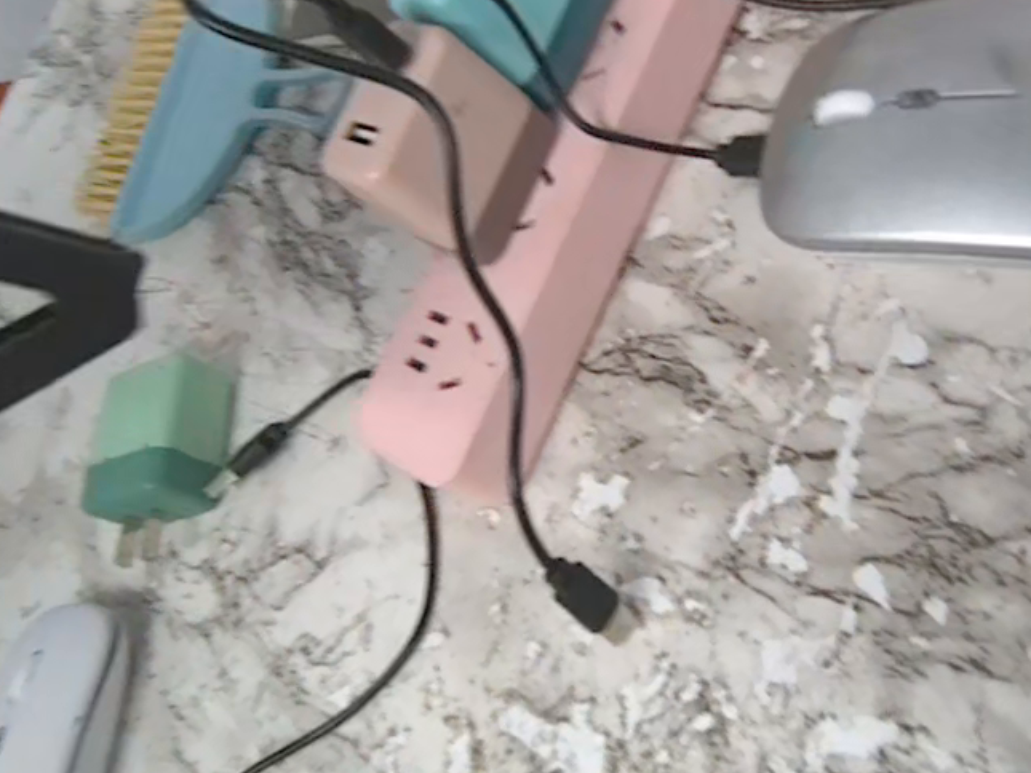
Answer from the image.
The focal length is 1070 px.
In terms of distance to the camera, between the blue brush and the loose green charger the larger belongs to the blue brush.
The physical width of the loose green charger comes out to 0.045 m.
